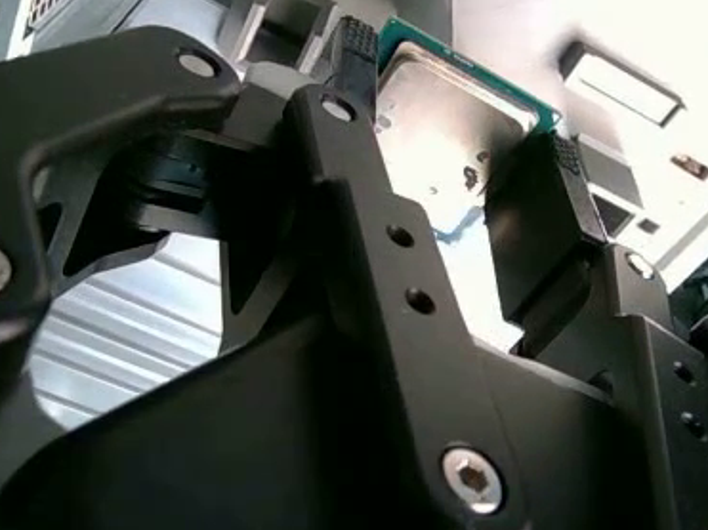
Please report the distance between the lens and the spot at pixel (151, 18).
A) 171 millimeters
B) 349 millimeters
B
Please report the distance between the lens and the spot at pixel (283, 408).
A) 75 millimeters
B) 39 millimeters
A
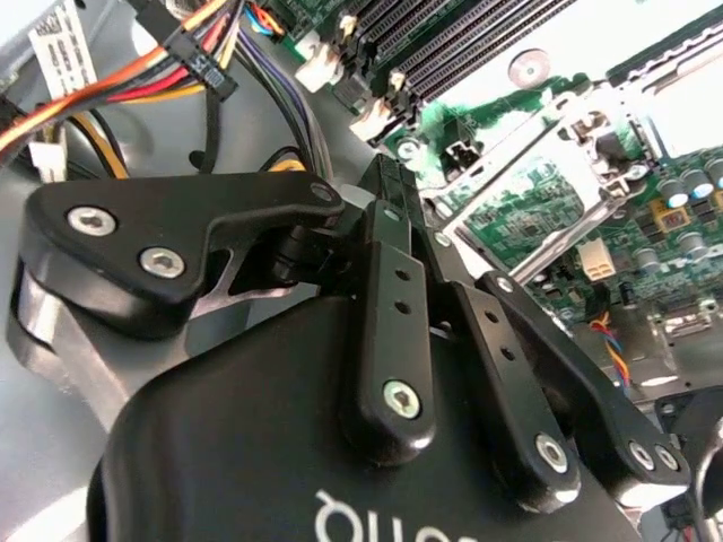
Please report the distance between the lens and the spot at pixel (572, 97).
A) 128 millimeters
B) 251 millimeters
A
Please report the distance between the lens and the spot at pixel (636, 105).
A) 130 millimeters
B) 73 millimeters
A
